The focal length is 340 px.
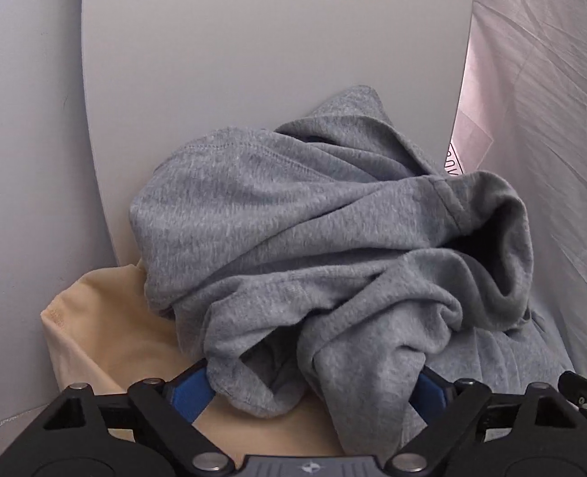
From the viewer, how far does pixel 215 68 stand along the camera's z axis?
20.0cm

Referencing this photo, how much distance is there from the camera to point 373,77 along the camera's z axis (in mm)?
268

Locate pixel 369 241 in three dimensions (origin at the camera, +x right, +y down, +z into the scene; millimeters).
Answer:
(33, 1, 143)

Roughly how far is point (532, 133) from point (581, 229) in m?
0.12

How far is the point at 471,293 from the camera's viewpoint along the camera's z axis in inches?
5.44

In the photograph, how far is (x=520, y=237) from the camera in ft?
0.42

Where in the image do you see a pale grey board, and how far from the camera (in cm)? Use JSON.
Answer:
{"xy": [265, 59], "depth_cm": 21.5}

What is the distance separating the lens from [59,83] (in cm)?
16.0

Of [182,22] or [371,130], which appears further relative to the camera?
[371,130]

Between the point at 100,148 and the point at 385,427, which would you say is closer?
the point at 385,427

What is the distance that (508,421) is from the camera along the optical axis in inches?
2.92

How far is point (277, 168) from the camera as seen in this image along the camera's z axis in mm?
173

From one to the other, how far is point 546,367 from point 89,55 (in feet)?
1.25

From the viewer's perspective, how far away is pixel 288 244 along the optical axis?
0.479 feet

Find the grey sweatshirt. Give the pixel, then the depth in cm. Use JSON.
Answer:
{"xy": [332, 244], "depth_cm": 14.5}

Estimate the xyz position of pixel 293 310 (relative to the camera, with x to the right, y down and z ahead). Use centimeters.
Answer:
(0.0, 2.8, 13.1)

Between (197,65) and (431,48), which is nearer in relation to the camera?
(197,65)

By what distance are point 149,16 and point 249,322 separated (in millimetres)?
188

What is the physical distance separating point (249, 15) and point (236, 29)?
0.55 inches

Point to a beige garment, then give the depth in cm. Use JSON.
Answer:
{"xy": [111, 343], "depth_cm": 18.8}
